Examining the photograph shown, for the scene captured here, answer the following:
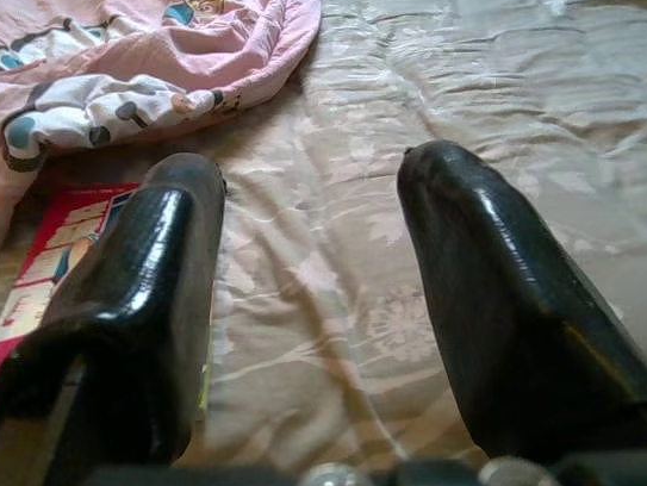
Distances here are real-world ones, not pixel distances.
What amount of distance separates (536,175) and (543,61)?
248 millimetres

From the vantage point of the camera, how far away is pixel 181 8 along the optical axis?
654 mm

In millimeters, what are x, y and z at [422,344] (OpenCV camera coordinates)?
(68, 71, 338)

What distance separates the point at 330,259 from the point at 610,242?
0.24m

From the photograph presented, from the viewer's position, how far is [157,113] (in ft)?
1.35

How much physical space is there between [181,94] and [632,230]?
0.42 meters

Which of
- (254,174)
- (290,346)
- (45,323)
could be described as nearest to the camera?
(45,323)

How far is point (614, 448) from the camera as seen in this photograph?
0.205ft

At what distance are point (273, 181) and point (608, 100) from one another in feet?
1.35

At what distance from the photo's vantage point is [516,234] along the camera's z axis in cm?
6.5

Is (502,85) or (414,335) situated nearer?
(414,335)

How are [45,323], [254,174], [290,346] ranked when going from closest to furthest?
1. [45,323]
2. [290,346]
3. [254,174]

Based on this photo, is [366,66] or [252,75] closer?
[252,75]

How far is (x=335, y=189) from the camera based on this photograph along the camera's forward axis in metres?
0.44

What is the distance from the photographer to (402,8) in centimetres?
71.9

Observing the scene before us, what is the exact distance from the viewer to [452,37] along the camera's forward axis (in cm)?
66.1

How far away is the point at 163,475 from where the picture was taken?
50 mm

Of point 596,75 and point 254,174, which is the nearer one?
point 254,174

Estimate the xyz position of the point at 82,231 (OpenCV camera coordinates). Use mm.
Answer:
(-196, -9, 380)

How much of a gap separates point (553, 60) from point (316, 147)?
14.46 inches

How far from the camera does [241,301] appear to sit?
0.35 m

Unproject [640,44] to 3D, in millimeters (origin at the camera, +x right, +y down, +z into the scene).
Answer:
(435, -272, 661)

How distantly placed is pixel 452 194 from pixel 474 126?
0.48m
